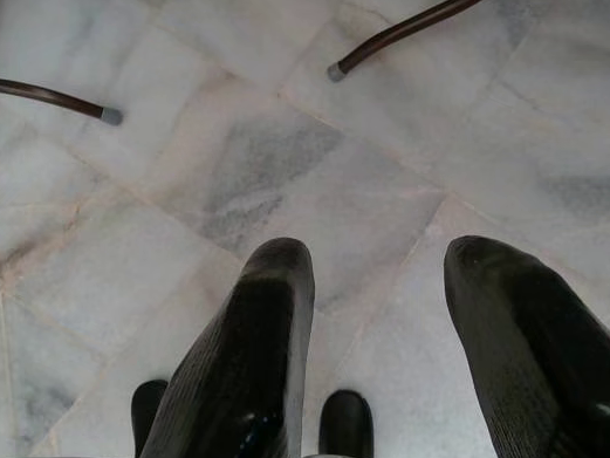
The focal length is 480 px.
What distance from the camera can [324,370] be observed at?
0.651 meters

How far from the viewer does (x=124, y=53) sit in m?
0.846

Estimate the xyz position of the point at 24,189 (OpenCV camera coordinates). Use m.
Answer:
(-0.467, -0.067, 0.804)

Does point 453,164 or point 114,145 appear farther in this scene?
point 114,145

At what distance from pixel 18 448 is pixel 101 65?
24.60 inches

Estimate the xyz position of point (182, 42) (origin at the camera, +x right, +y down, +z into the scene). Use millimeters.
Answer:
(-215, -326, 832)

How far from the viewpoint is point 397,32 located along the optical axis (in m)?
0.643

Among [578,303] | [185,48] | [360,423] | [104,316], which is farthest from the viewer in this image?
[185,48]

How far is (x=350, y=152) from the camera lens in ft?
2.362

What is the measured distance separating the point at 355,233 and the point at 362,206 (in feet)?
0.138

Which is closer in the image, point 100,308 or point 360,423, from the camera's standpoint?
point 360,423

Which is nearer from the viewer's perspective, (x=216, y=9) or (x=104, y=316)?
(x=104, y=316)

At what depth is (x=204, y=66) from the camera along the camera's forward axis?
80.9cm

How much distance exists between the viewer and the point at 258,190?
73.2 centimetres

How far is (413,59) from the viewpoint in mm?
739

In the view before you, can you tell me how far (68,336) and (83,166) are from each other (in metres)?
0.274

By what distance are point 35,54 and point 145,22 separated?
21.2 cm

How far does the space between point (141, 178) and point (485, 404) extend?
2.481 ft

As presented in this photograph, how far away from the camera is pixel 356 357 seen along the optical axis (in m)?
0.648

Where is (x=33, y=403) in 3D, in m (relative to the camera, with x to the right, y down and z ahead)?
(-0.397, 0.255, 0.709)

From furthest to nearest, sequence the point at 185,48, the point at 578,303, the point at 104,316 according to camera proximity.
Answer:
the point at 185,48 > the point at 104,316 > the point at 578,303

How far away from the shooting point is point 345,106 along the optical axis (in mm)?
740

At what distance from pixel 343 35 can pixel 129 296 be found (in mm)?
536
